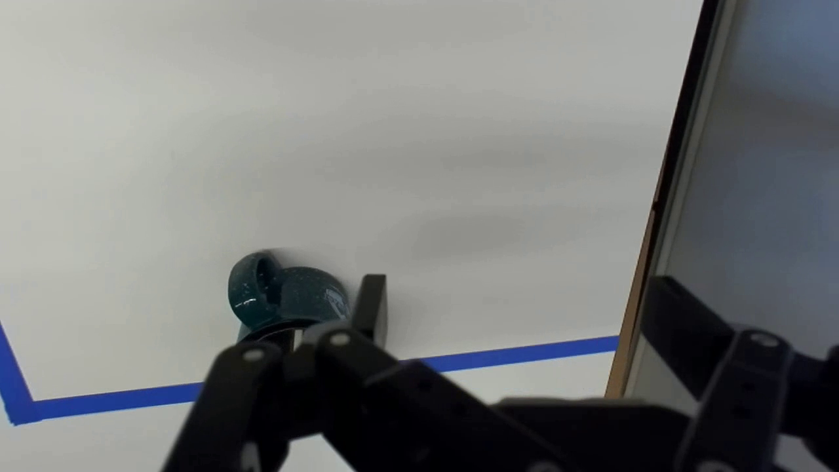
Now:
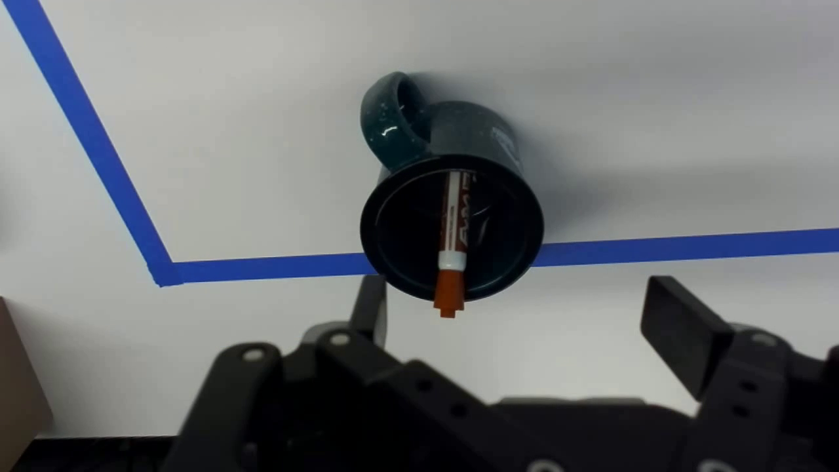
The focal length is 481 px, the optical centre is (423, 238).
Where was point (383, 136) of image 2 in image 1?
[244, 304]
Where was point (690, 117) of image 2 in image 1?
[461, 276]
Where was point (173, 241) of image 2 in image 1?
[38, 381]
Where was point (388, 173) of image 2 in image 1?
[248, 330]
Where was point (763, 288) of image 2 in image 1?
[527, 384]
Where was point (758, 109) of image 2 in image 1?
[500, 270]
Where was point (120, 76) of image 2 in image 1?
[13, 248]
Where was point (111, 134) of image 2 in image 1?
out of view
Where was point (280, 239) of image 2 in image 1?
[147, 373]
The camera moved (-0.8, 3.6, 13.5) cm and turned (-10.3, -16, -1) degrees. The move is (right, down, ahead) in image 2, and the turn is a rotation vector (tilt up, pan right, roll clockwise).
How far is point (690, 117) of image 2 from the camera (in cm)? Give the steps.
In image 1: (461, 276)
Lens distortion: small
With the camera's turn undone = (461, 276) rotated by (10.3, 16, 1) degrees = (604, 190)
Disparity in x = 604 - 690 = -86 px
Pixels from centre = 604 - 423 = 181 px
Depth = (focal length * move right - pixels from centre * move ahead) / disparity = (481 * (-0.8) - 181 * 13.5) / (-86) = (-384.8 - 2443.5) / (-86) = -2828.3 / (-86) = 32.9 cm
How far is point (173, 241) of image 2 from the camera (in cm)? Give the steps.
In image 1: (38, 381)
Lens distortion: small
With the camera's turn undone = (38, 381) rotated by (10.3, 16, 1) degrees = (229, 272)
Disparity in x = 229 - 173 = 56 px
Pixels from centre = 229 - 423 = -194 px
Depth = (focal length * move right - pixels from centre * move ahead) / disparity = (481 * (-0.8) - (-194) * 13.5) / 56 = (-384.8 - (-2619)) / 56 = 2234.2 / 56 = 39.9 cm
